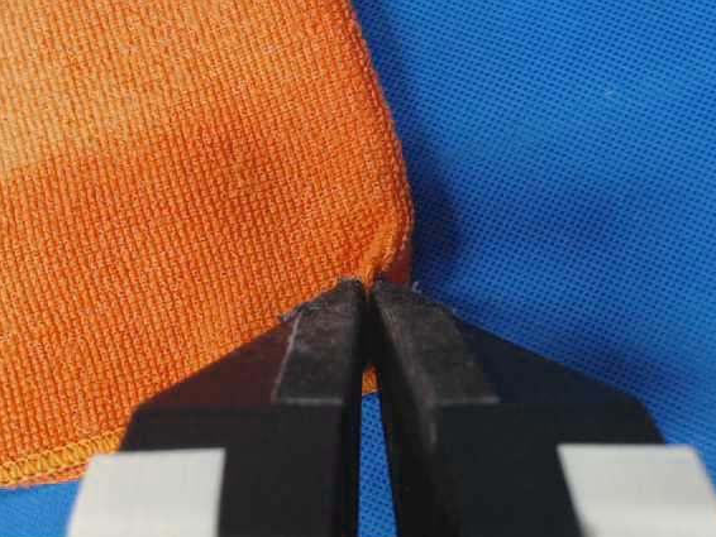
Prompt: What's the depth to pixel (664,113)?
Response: 18.6 cm

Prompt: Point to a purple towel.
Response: I can't spot any purple towel.

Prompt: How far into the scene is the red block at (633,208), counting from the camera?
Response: I can't tell, because I don't see any red block.

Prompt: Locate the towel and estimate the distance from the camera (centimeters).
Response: (151,172), 18.3 cm

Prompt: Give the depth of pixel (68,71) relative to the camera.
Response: 18.5 cm

